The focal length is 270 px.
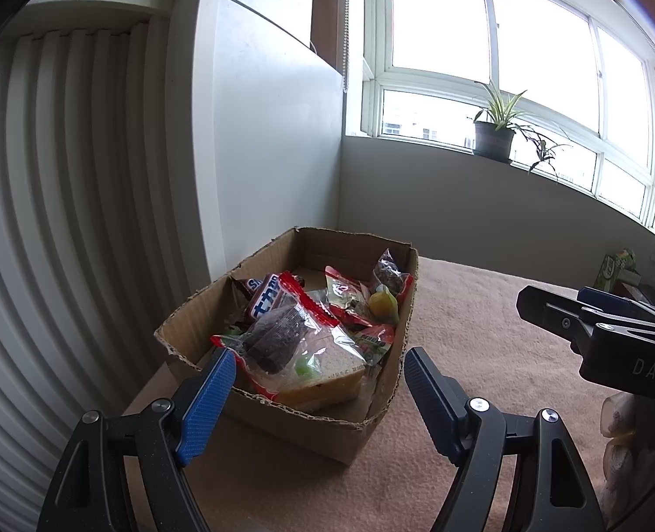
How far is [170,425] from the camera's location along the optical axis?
0.201 feet

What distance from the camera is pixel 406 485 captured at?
4.99 inches

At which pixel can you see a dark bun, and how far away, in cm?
(272, 339), 15.3 cm

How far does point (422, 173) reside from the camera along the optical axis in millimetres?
759

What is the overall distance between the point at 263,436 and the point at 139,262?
0.942 feet

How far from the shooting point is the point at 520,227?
72.4 centimetres

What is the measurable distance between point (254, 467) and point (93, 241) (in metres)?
0.299

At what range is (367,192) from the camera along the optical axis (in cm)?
83.0

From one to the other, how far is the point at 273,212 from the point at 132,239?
229 mm

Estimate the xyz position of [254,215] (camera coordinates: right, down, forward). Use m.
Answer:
(-0.105, -0.074, 0.376)

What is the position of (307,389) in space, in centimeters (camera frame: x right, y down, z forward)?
(-1.2, 7.9, 16.1)

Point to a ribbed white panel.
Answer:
(63, 207)

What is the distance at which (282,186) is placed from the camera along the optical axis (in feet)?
1.480

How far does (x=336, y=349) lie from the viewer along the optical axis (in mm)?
188

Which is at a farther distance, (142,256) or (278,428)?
(142,256)

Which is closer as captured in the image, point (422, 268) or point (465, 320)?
point (465, 320)

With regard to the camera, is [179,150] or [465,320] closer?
[179,150]

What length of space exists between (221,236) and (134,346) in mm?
219

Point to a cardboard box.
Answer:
(382,395)

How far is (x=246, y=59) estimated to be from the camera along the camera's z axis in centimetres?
25.5
